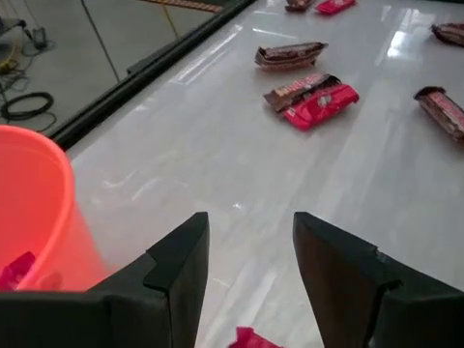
If this photo were flipped left-to-right, would the brown candy bar at (455,121) appear to the right or left of the red candy bar at (331,100)? Format: JSON -> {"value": "left"}
Say the brown candy bar at (455,121) is blown rightward. Does it drift toward the middle or the edge of the image? Format: JSON -> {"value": "the edge"}
Turning the picture 90 degrees anticlockwise into portrait, which half would hold the red candy bar at (331,100), the bottom or top? Format: JSON -> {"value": "top"}
